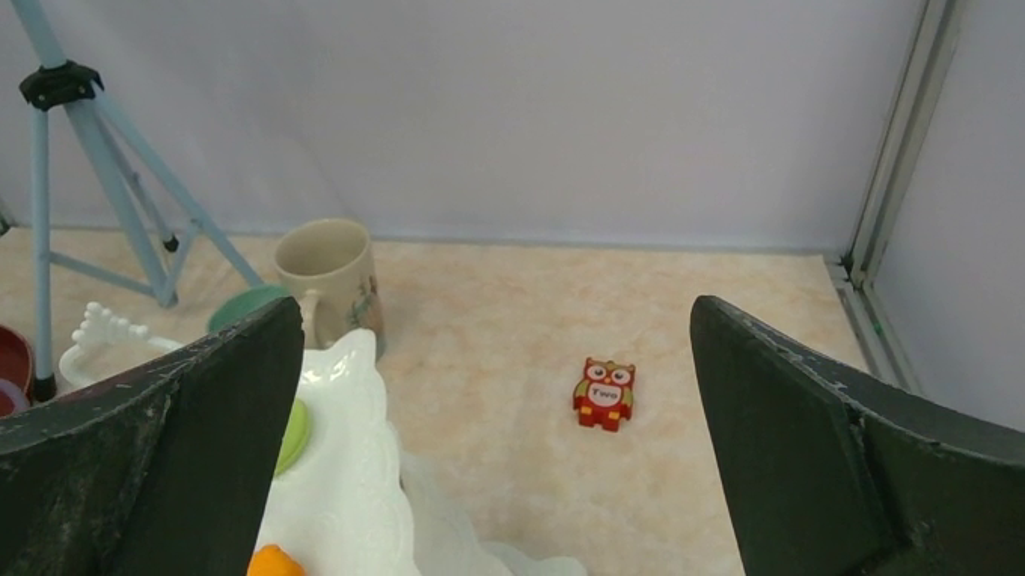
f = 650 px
Query: If this photo were mirrored by mistake, on which side of the beige mug would the owl toy appear, right or left?
[1] right
[2] left
Result: [2] left
Query: If the items were listed from top to bottom as they appear in the image, would the beige mug come before the owl toy?
[1] yes
[2] no
Result: [1] yes
Query: If a scanner read the photo column by column starting from the right, which would it reach first: the owl toy or the beige mug?
[1] the beige mug
[2] the owl toy
Result: [2] the owl toy
